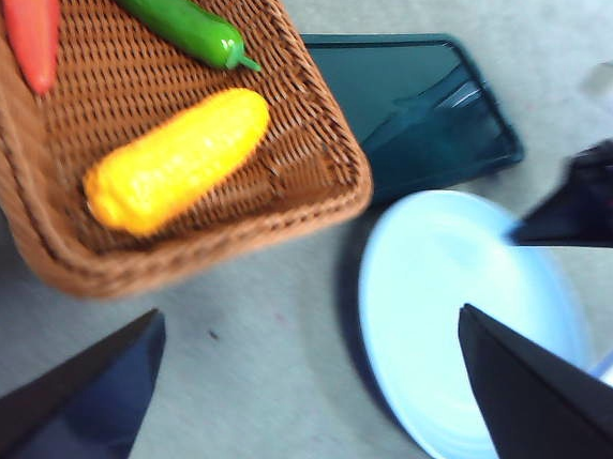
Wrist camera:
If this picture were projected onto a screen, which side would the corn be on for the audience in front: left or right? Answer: left
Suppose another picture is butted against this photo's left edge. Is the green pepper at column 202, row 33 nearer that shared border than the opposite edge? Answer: yes
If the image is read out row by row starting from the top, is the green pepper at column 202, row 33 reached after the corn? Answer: no
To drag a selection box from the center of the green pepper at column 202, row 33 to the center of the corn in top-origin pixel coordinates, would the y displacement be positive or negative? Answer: positive
